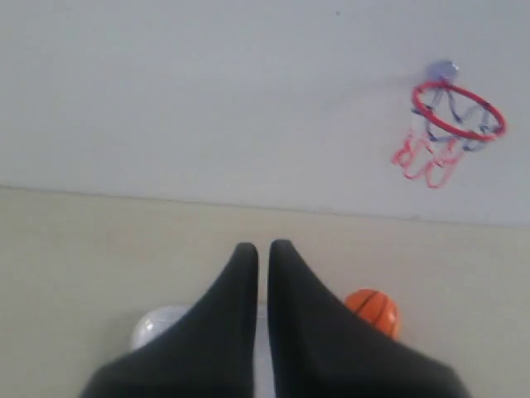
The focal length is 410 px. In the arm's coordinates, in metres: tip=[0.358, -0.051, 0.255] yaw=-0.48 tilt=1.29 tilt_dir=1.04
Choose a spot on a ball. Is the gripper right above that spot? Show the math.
Ball: at (374, 308)
Going straight down, the gripper lands: below the picture
Gap right in the picture: about 0.154 m
Gap up in the picture: about 0.172 m
Picture right, in the arm's axes = (cos(yaw), sin(yaw)) = (cos(-0.48), sin(-0.48)) = (0.887, -0.462)
Picture up, in the arm's axes = (-sin(yaw), cos(yaw)) = (0.462, 0.887)
Move = gap right * picture right + gap up * picture up = 0.154 * (0.887, -0.462) + 0.172 * (0.462, 0.887) = (0.216, 0.081) m
Goal = tip + move = (0.358, -0.051) + (0.216, 0.081) = (0.574, 0.030) m
Length of the move = sqrt(0.216^2 + 0.081^2) = 0.231 m
Lined up (within 0.02 m)? 0.231 >= 0.02, so no
